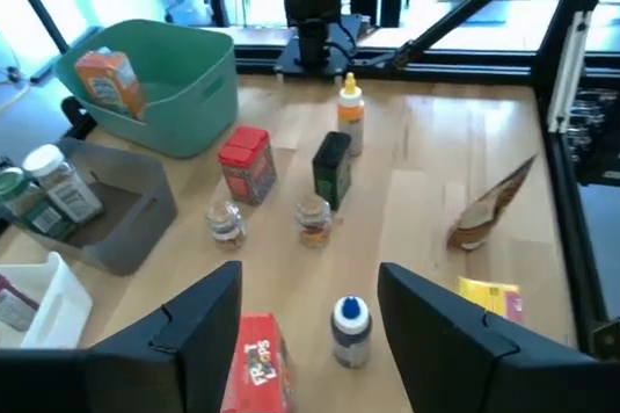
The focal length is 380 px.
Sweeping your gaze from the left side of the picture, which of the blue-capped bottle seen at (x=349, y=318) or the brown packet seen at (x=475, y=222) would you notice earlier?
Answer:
the blue-capped bottle
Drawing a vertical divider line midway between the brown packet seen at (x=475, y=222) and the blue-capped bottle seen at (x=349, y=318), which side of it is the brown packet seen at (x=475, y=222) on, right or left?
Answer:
right
